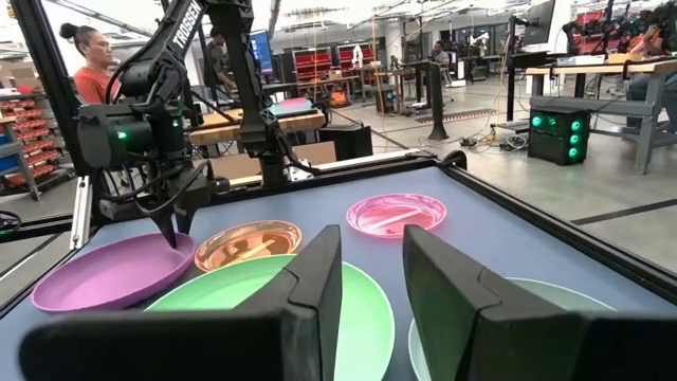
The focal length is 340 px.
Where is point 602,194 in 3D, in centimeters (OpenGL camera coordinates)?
(191.4, -2.7, -245.1)

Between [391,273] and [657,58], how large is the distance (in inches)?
122.56

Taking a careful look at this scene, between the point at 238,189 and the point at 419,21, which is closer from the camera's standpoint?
the point at 238,189

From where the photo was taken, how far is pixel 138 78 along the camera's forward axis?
45.0 cm

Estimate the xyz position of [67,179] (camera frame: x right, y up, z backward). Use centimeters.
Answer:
(-302.4, 12.4, -378.2)

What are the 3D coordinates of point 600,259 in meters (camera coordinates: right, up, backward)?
(0.306, -0.081, -0.396)

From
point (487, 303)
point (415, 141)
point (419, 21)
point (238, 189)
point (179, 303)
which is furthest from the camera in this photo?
point (419, 21)

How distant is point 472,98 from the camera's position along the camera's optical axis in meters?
4.839

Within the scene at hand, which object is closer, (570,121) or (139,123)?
(139,123)

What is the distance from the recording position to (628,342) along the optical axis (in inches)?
1.37

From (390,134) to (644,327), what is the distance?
13.371ft

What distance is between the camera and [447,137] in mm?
4077

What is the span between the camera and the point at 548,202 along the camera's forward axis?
2435 millimetres

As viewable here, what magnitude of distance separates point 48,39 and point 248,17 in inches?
14.07

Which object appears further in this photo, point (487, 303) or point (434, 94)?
point (434, 94)

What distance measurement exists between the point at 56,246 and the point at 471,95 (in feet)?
16.810

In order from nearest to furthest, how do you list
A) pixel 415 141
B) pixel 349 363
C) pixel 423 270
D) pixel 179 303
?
1. pixel 423 270
2. pixel 349 363
3. pixel 179 303
4. pixel 415 141

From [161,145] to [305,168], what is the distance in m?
0.382

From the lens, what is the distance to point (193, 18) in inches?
20.88

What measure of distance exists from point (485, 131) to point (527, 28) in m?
1.141

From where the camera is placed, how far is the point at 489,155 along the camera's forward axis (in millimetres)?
3632

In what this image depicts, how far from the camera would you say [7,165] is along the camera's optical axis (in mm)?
3435

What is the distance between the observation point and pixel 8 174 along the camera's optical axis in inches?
136.12
